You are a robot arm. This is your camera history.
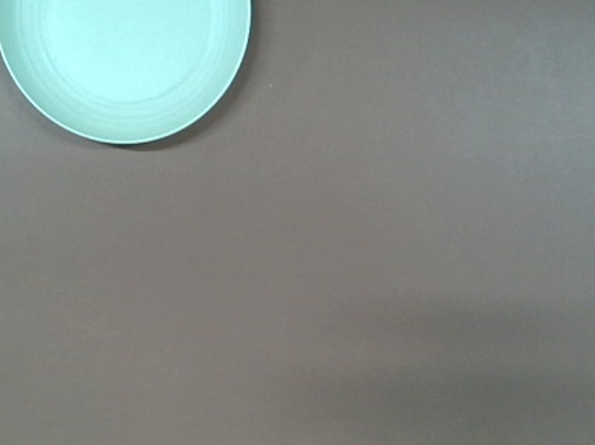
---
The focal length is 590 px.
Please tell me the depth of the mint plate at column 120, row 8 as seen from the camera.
0.529 m
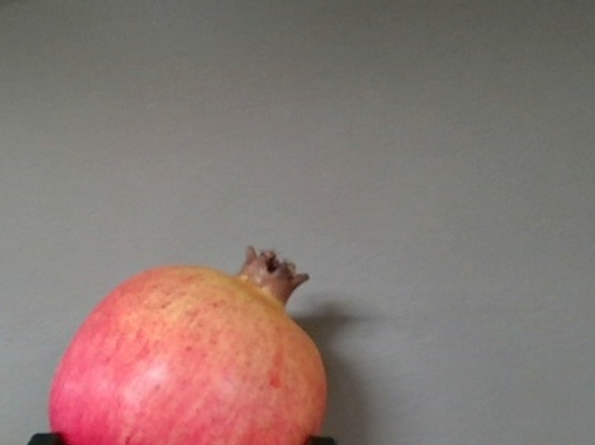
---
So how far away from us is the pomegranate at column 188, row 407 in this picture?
0.129 m
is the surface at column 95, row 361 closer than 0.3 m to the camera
yes
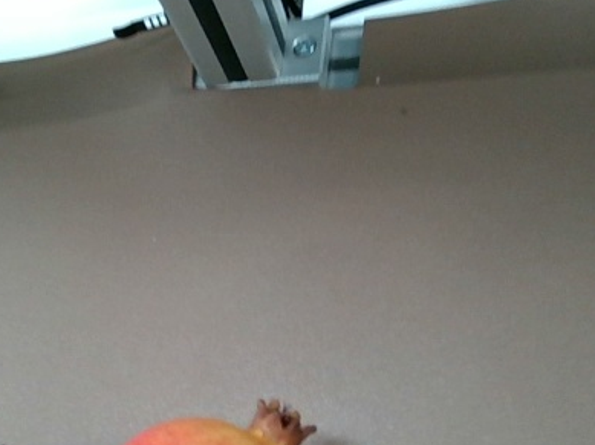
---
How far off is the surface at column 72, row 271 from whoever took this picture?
0.278 m
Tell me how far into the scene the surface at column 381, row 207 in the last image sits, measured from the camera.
0.257 m
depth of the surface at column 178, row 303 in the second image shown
0.145 m
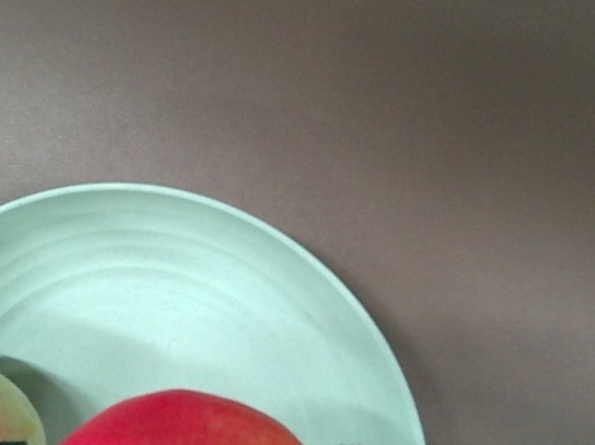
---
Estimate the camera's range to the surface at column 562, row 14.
0.248 m
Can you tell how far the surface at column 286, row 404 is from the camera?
0.231 m
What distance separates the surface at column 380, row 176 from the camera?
0.242 m
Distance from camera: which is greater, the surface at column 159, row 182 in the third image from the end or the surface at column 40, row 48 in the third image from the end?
the surface at column 40, row 48 in the third image from the end
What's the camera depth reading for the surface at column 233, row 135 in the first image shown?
0.551 m
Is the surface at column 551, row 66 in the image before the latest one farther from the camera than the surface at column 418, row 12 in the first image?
no
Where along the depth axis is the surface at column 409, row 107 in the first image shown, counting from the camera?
0.565 m
